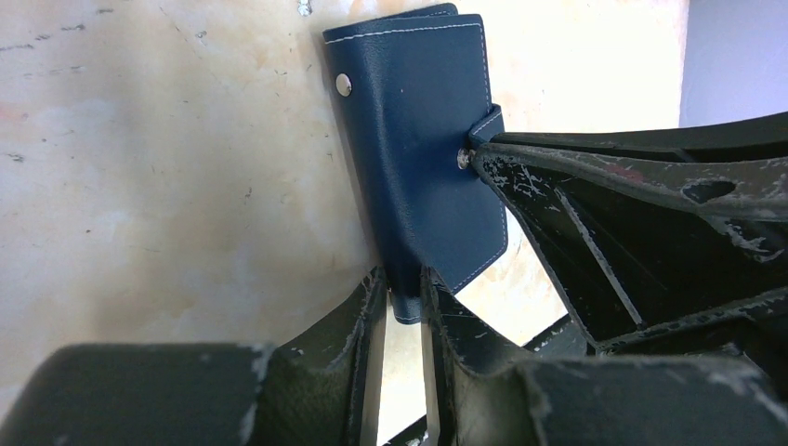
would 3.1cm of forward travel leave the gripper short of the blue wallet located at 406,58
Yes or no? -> yes
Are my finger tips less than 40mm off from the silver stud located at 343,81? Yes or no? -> no
